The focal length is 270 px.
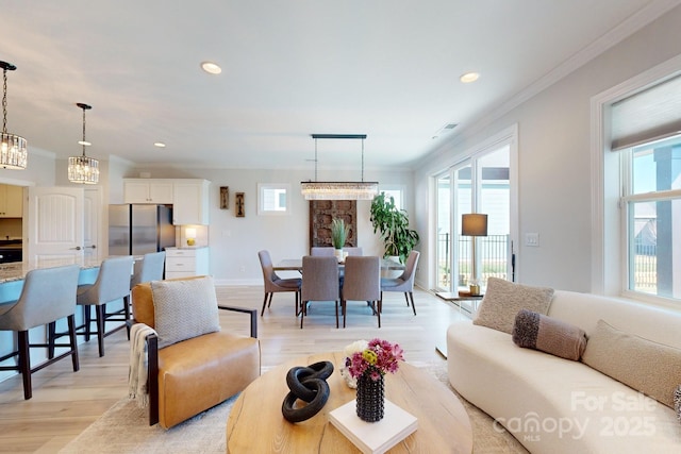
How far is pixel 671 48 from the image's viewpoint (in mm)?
1609

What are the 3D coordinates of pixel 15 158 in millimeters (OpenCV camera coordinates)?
(-2744, -575, 2301)

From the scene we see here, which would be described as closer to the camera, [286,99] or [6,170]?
[286,99]

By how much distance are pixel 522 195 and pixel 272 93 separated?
8.99 ft

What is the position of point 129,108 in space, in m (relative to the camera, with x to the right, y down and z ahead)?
(-2.39, -1.34, 3.09)

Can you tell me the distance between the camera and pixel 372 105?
3.02 meters

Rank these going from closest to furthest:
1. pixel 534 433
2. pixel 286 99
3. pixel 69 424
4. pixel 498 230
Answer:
pixel 534 433 → pixel 69 424 → pixel 286 99 → pixel 498 230

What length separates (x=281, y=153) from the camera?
4906 millimetres

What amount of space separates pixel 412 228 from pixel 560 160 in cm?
382

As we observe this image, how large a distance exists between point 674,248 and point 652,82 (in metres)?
1.06

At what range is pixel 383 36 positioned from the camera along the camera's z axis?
1916 millimetres

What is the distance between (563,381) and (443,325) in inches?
81.1

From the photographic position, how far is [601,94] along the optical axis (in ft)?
6.56

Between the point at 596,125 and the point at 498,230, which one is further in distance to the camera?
the point at 498,230

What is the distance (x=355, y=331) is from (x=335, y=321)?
45cm

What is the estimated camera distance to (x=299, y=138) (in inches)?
163

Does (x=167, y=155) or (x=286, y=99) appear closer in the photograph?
(x=286, y=99)

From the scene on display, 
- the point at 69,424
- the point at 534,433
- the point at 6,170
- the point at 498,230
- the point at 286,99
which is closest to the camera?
the point at 534,433

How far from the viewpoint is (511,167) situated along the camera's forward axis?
2.95 m

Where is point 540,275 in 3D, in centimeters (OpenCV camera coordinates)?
(190, 47, 259)

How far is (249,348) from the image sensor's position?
1991mm

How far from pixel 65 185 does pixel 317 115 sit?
207 inches

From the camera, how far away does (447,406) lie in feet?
4.19
